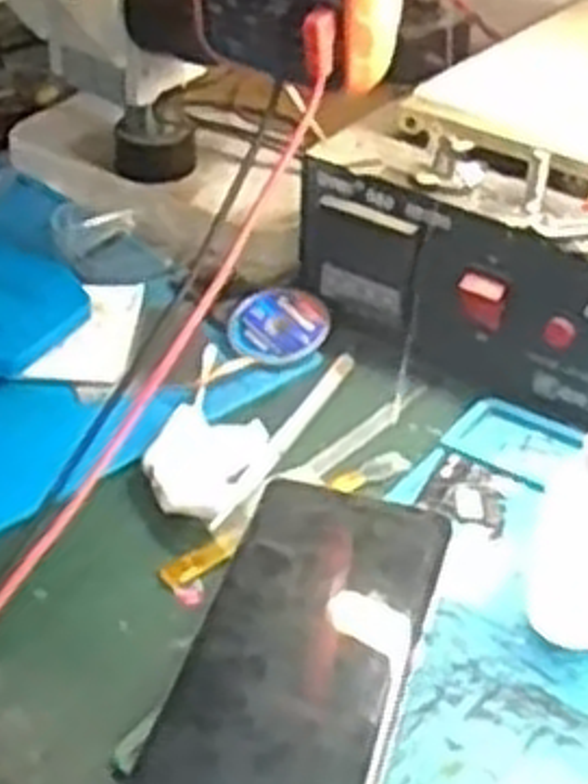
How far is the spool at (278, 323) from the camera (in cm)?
63.9
